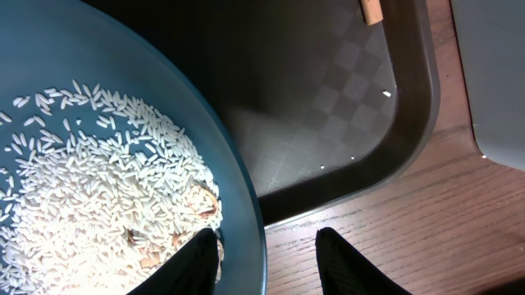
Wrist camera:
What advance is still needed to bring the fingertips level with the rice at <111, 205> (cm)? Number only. 3.6
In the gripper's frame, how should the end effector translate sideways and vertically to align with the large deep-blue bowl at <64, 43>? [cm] 8.5 to the left; 6.3 up
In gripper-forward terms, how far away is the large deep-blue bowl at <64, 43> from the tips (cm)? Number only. 5.1
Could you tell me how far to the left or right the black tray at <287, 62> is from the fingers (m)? 0.013 to the right
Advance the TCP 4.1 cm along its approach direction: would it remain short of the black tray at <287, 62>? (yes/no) Yes.
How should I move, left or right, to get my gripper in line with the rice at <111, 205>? left
